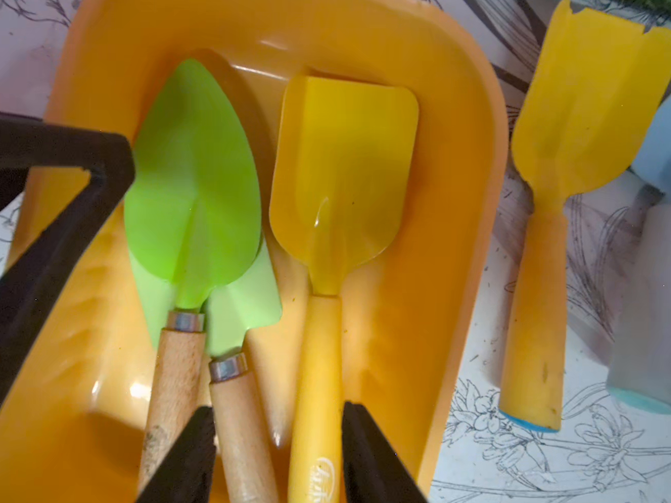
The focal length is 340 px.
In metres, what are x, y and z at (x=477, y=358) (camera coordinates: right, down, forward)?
(0.078, 0.056, 0.215)

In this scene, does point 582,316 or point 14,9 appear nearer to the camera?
point 14,9

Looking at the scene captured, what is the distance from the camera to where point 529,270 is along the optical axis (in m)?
0.202

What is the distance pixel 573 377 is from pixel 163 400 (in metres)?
0.226

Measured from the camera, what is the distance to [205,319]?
6.68 inches

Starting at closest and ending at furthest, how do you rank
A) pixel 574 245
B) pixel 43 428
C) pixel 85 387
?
pixel 43 428 → pixel 85 387 → pixel 574 245

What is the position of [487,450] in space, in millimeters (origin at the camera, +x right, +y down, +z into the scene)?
(83, 105, 219)

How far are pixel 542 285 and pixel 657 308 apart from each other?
0.056 metres

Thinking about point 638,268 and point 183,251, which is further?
point 638,268

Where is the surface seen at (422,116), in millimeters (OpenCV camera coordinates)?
(40, -60, 170)

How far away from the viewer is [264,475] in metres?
0.160

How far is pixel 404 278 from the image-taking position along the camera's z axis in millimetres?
175

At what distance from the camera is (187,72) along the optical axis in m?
0.149

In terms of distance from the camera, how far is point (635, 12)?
22.4 cm

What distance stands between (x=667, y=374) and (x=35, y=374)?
0.284 meters

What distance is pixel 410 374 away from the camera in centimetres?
15.6

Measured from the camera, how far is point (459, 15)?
0.667ft

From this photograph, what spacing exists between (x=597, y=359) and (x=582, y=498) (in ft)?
0.248

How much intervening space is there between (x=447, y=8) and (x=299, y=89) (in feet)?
0.351

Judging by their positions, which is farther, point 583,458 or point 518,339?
point 583,458

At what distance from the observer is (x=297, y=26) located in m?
0.147

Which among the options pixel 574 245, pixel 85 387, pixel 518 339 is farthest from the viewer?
pixel 574 245

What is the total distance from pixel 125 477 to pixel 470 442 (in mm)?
190
